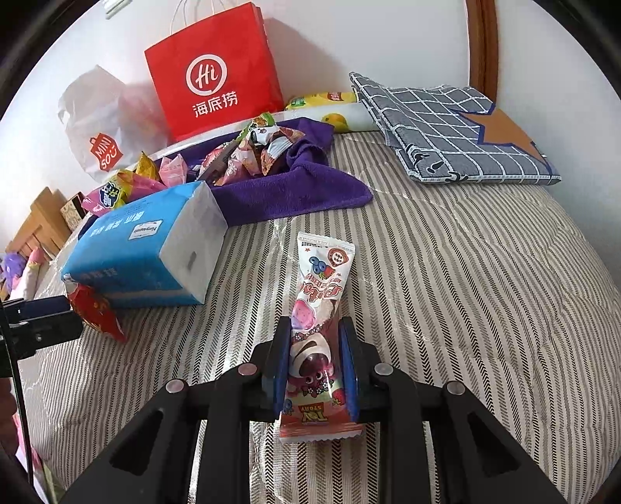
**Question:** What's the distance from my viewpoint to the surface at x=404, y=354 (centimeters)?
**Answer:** 11.2 cm

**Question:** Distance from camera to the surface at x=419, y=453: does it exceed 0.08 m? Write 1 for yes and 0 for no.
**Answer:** 0

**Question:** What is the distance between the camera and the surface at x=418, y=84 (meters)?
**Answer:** 0.388 m

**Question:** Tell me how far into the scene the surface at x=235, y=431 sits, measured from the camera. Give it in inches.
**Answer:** 1.9 in

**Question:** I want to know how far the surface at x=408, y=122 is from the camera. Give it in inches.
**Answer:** 9.1 in

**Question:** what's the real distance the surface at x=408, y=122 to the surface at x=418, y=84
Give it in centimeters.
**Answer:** 31.1 cm

